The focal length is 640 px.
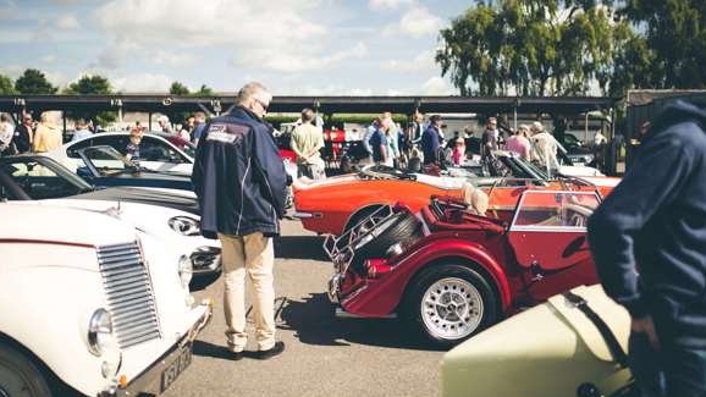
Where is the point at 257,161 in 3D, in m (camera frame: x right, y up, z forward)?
(-0.74, 0.28, 4.89)

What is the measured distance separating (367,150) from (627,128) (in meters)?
11.0

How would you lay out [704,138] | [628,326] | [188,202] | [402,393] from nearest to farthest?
[704,138]
[628,326]
[402,393]
[188,202]

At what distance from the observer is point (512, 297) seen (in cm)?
526

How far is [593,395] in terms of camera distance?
8.06ft

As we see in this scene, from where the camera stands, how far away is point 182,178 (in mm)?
10033

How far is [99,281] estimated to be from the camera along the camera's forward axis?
11.5 ft

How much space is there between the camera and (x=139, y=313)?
3743mm

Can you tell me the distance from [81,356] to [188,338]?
39.2 inches

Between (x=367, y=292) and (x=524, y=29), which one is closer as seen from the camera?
(x=367, y=292)

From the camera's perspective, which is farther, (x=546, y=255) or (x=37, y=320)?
(x=546, y=255)

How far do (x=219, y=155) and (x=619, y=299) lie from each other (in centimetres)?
355

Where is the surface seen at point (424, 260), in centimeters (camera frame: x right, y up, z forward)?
(59, -51, 524)

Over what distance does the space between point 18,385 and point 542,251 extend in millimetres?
3876

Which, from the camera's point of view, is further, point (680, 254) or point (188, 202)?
point (188, 202)

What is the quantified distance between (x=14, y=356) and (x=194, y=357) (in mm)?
2050

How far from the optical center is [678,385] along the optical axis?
190cm

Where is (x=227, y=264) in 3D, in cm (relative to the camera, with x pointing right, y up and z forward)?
(-98, -52, 500)

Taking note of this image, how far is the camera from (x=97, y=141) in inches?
429

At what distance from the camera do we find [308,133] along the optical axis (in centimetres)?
1134

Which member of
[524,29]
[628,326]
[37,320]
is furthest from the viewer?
[524,29]

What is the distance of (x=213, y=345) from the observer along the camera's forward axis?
17.9ft

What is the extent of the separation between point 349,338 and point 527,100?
20160 mm
